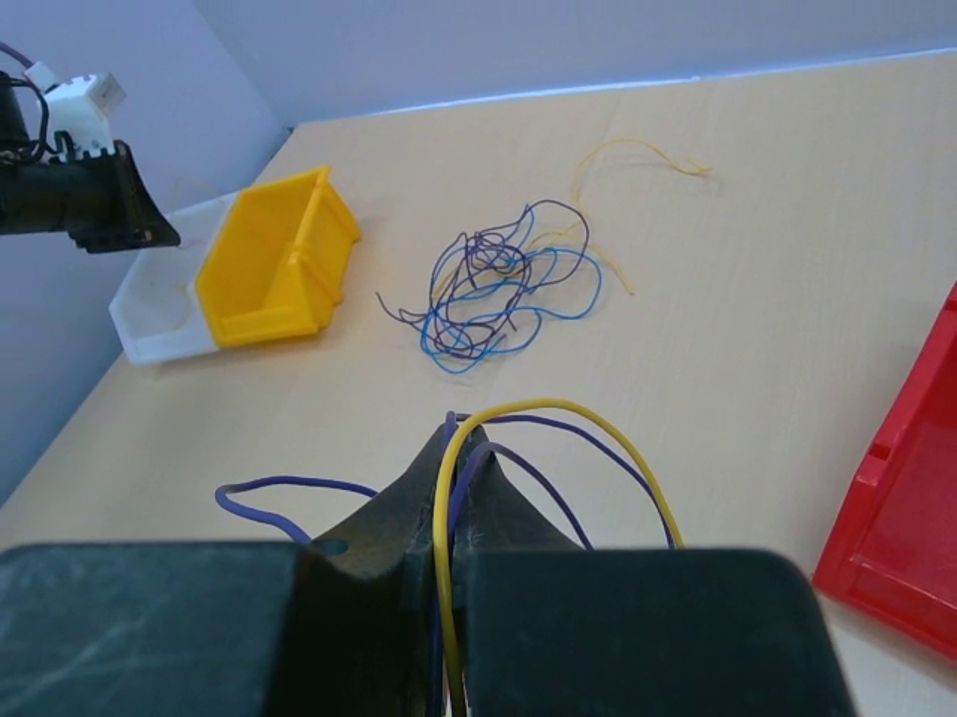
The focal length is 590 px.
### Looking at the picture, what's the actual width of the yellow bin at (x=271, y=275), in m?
0.167 metres

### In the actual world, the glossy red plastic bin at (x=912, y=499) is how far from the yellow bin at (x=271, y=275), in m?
0.601 metres

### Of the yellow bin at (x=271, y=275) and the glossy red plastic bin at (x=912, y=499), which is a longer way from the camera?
the yellow bin

